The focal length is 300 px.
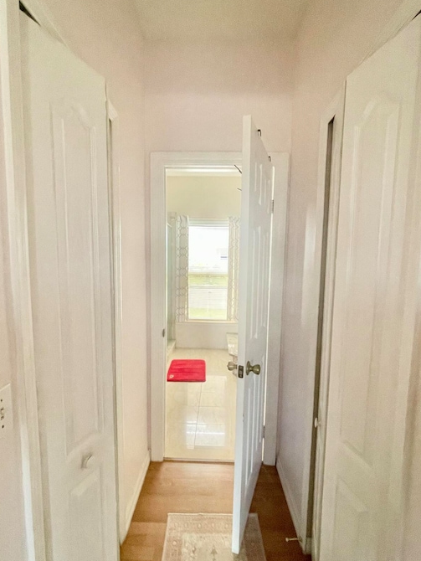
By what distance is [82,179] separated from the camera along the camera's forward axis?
3.14ft

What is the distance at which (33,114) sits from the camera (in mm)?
782

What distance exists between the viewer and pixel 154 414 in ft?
6.82

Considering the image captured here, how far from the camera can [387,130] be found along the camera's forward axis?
0.86 metres

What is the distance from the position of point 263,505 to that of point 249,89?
8.40 ft

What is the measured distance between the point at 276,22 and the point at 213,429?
2.85 meters

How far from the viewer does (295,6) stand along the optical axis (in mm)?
1657

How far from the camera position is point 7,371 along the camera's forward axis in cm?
72

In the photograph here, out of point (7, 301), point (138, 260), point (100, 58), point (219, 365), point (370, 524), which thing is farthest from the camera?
point (219, 365)

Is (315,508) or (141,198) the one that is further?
(141,198)

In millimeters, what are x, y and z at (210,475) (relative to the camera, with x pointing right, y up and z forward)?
(0, -1329, 1976)

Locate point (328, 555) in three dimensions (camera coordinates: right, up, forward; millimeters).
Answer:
(435, -1017, 1060)

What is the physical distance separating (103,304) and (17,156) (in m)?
0.52

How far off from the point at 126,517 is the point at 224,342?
3378mm

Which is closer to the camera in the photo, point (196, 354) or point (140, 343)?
point (140, 343)

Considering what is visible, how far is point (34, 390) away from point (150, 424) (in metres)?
1.50

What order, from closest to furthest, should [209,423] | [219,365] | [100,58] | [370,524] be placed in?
[370,524]
[100,58]
[209,423]
[219,365]

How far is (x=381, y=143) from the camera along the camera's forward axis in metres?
0.89

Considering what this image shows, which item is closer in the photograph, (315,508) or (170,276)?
(315,508)

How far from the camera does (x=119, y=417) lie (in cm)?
142

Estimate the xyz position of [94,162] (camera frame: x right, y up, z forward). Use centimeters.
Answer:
(-39, 39, 101)

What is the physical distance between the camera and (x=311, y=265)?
1.50 meters

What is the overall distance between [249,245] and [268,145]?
38.9 inches
